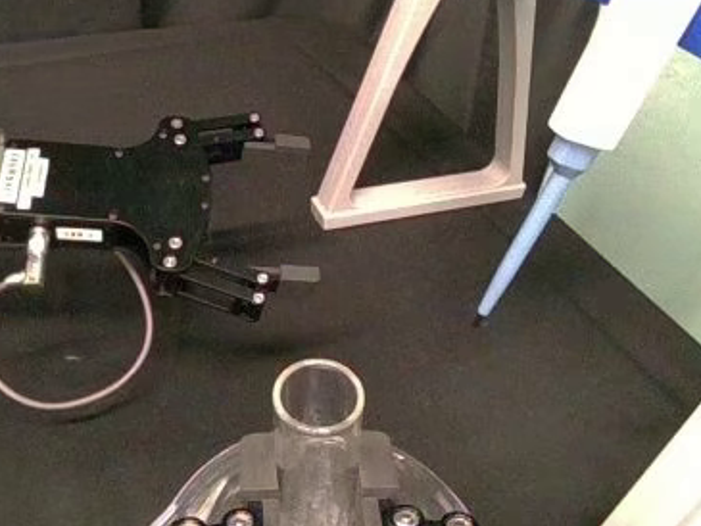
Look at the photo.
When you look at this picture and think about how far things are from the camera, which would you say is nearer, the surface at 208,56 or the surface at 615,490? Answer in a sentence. Of the surface at 615,490 and the surface at 208,56, the one nearer the lens is the surface at 615,490.
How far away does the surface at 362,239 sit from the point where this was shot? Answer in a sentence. The surface at 362,239 sits 52.4 cm from the camera.
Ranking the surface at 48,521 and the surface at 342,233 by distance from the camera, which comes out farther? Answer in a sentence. For the surface at 48,521 versus the surface at 342,233, the deeper object is the surface at 342,233.
